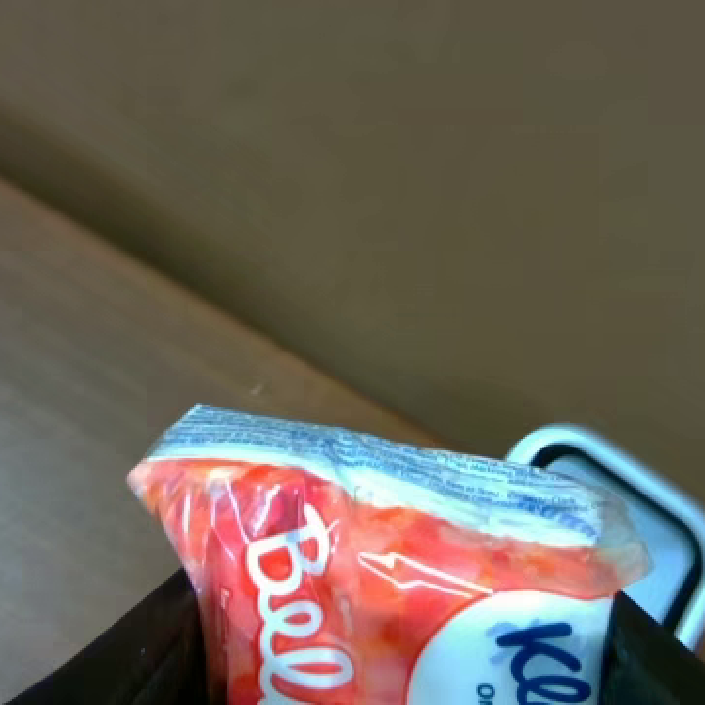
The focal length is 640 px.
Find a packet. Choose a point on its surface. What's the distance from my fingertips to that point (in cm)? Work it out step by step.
Where the fingertips would meet: at (390, 584), depth ≈ 9.5 cm
Packet: at (408, 570), depth ≈ 8.4 cm
Forward = object depth − fingertip depth = 8.4 − 9.5 = -1.1 cm
Right of the fingertips ≈ 0.2 cm
Down from the fingertips ≈ -0.6 cm
Total distance = √(forward² + right² + down²) = √((-1.1)² + 0.2² + (-0.6)²) = 1.3 cm
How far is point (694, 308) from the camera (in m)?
0.24
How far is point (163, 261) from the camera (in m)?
0.37
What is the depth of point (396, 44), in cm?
23.3
